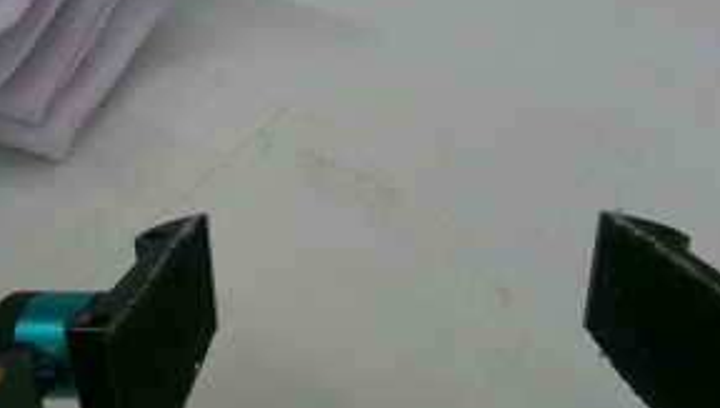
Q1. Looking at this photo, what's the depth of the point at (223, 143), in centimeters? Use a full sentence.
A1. Looking through the camera, the point at (223, 143) is about 23.9 centimeters away.

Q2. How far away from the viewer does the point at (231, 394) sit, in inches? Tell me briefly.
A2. The depth of the point at (231, 394) is 6.2 inches.

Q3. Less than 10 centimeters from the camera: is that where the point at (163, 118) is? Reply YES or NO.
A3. NO

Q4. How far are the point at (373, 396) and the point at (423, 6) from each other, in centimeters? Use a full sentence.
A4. In the real scene, the point at (373, 396) and the point at (423, 6) are separated by 24.2 centimeters, point to point.

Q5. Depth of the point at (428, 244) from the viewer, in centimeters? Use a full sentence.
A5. Relative to the camera, the point at (428, 244) sits at a depth of 19.9 centimeters.

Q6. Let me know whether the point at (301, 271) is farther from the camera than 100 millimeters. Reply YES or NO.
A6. YES

